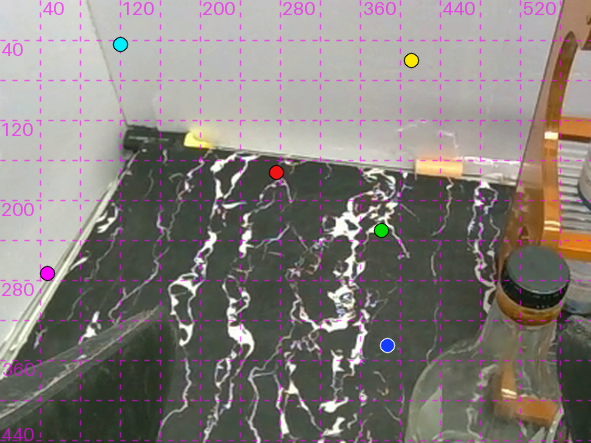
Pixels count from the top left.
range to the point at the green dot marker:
63cm
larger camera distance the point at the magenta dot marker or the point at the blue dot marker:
the point at the magenta dot marker
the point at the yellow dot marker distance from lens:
63cm
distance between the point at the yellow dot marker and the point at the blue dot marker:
28cm
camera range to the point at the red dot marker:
70cm
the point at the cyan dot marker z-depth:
70cm
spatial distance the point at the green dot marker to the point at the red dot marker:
14cm
